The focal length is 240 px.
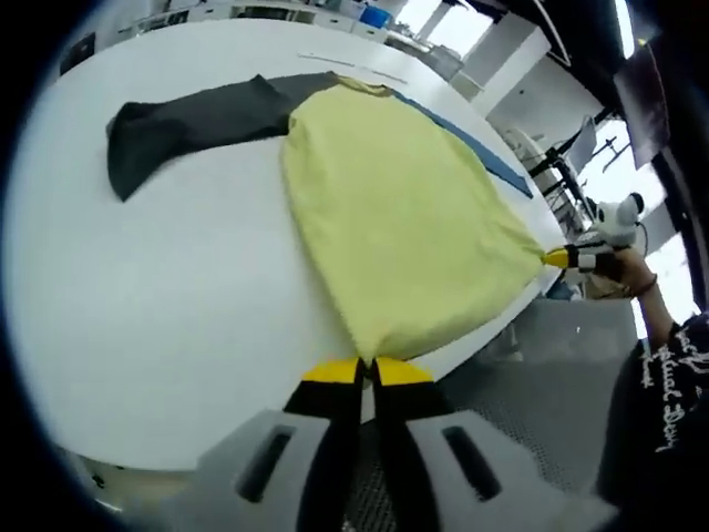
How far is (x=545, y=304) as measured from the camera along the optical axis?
0.267 metres

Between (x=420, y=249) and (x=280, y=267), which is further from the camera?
(x=420, y=249)

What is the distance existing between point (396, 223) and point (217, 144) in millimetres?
183

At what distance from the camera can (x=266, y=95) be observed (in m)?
0.218

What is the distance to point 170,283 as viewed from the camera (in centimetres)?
11.0

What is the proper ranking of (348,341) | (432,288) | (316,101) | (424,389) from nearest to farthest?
1. (424,389)
2. (348,341)
3. (432,288)
4. (316,101)

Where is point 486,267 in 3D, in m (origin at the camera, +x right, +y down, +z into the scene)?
(0.138, 0.009, 0.238)

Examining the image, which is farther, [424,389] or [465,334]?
[465,334]

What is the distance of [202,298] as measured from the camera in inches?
4.61

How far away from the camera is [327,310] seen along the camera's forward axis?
0.492ft

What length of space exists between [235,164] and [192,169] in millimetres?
40

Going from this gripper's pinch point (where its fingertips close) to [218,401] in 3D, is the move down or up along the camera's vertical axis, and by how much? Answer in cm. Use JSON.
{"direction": "down", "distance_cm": 3.0}

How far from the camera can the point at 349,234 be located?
17.7 centimetres

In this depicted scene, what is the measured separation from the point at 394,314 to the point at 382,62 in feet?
2.424

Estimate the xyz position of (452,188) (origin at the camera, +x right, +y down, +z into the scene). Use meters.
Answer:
(0.115, -0.093, 0.280)

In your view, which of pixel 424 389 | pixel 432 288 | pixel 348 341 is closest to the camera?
pixel 424 389

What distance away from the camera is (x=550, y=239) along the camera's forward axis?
43.8 cm

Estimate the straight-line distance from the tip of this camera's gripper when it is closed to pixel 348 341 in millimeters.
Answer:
23

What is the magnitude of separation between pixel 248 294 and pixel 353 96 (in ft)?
1.057

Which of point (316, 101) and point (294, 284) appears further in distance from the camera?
point (316, 101)

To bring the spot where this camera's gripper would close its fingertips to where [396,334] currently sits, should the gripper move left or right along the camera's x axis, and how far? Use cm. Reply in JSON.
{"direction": "right", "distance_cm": 2.4}

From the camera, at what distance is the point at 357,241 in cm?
17.6

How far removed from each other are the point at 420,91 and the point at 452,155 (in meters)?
0.322

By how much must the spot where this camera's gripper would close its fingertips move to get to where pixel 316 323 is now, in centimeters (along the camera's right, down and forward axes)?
(-2.8, -1.0, 1.9)

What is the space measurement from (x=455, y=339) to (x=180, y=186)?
265mm

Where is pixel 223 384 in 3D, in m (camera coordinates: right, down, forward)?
(-0.081, 0.071, 0.102)

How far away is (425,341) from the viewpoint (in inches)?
6.51
